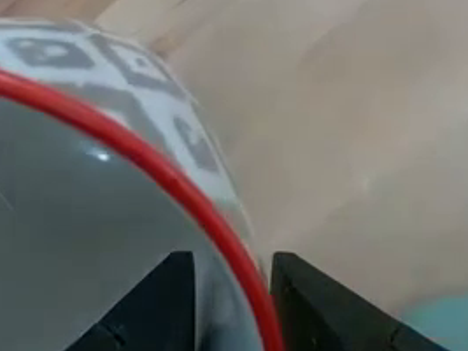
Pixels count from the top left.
Tell me the distance between the camera and the spot at (444, 335). Measure in cm.
18.5 centimetres.
In this picture, how far from the camera is the spot at (125, 300), in cm?
8.0 centimetres.
How do the spot at (311, 25) and the spot at (205, 329) compare, which is closer to the camera?
The spot at (205, 329).
how about the spot at (333, 58), is it farther than 40 centimetres from the camera
No.
Please give distance of the spot at (307, 207) from the spot at (333, 58). Measure in cm.
4.4 centimetres.
how far is the spot at (125, 300) from the spot at (444, 335) in real life
Measure in cm.
13.7 centimetres.
how far the spot at (311, 25) from the spot at (205, 329)
Measure in cm.
9.3 centimetres.
what depth is the spot at (307, 207) at
Measure in cm.
17.2 centimetres.
